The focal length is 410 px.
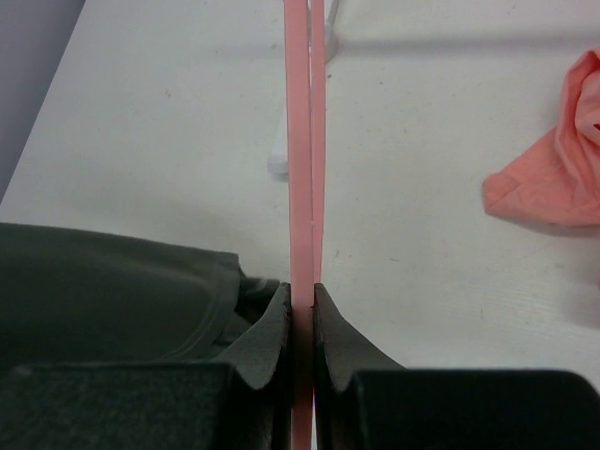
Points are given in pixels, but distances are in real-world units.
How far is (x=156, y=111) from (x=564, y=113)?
54.2 centimetres

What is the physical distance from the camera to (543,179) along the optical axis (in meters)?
0.385

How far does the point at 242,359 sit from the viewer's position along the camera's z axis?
0.268 ft

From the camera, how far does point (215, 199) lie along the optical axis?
1.783 ft

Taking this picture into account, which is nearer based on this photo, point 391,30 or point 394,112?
point 394,112

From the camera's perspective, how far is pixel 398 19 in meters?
0.511

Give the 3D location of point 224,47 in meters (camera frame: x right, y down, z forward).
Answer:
(-0.113, -0.266, 0.619)

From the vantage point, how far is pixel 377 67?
1.651ft

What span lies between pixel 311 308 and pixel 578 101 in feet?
1.169

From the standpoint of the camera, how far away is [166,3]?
27.82 inches

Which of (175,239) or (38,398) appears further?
(175,239)

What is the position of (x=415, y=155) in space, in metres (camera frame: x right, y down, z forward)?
(0.128, -0.077, 0.451)

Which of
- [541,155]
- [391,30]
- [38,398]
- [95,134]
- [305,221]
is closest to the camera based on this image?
[38,398]

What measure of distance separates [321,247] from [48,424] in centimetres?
43.3

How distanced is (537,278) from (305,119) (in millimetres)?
346

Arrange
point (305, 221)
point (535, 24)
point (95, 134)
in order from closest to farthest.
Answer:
point (305, 221), point (535, 24), point (95, 134)

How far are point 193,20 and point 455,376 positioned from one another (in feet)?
2.436

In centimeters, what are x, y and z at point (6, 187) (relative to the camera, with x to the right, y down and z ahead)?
(-55.2, -7.1, 77.8)

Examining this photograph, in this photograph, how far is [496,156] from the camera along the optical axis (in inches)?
16.38

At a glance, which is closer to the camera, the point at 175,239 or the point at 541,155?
the point at 541,155

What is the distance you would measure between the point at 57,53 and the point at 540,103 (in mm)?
862

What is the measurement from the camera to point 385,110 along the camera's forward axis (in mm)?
482

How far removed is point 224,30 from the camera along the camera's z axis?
0.629 meters
